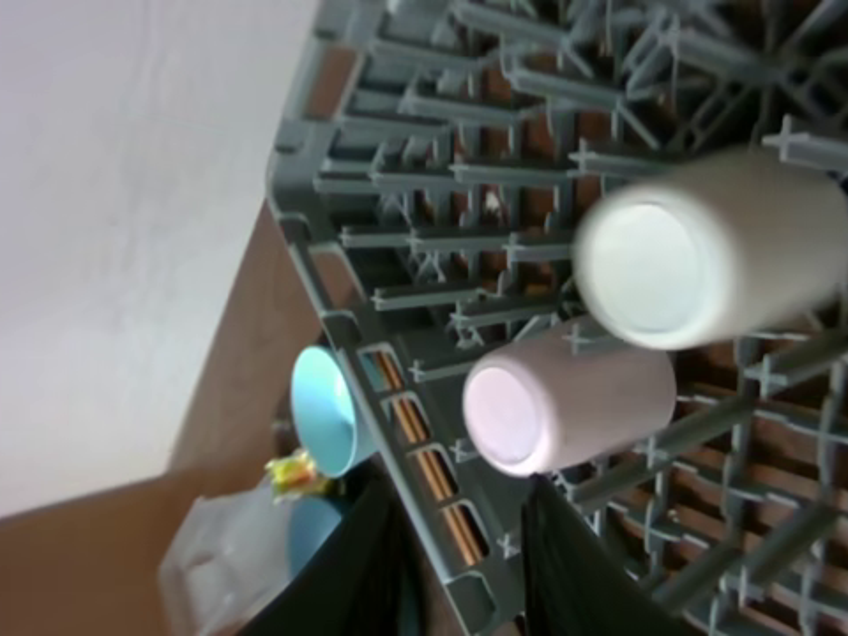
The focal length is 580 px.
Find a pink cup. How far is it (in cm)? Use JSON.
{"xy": [562, 407], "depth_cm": 23.6}
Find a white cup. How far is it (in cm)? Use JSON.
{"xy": [714, 244], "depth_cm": 17.4}
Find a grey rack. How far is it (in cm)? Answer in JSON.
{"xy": [479, 112], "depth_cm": 33.2}
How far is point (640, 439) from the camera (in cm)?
27.1
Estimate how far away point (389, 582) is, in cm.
8.1
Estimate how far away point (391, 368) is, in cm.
39.0
